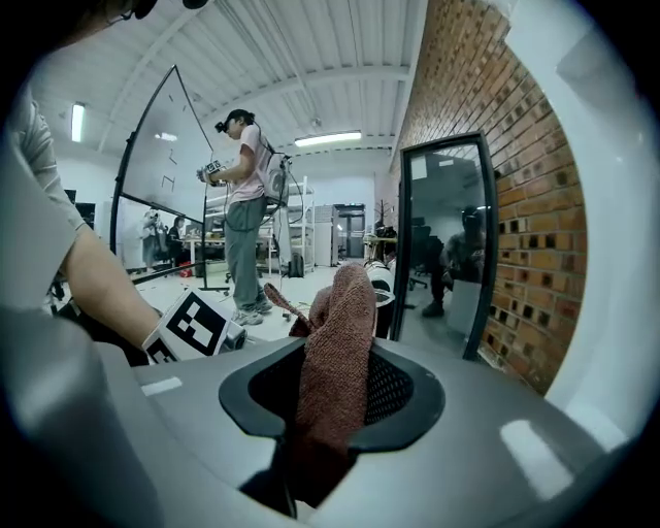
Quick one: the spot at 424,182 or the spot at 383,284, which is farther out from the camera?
the spot at 383,284
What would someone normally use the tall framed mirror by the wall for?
A tall mirror like that is normally used for looking at your own reflection from head to toe.
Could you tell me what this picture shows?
It shows a wide-angle view of a bright indoor workspace, with a brown cloth in front, a standing person wearing a backpack, a whiteboard on the left, and a mirror beside a brick wall on the right.
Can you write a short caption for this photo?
A brown cloth is held in a dark gripper while a person in a cap stands in a bright workshop.
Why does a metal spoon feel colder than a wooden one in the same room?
Metal conducts heat away from your hand faster than wood does, so it feels colder.
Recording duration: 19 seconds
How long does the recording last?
The recording lasts 19 seconds.
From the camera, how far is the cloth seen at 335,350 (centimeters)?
8.3 cm
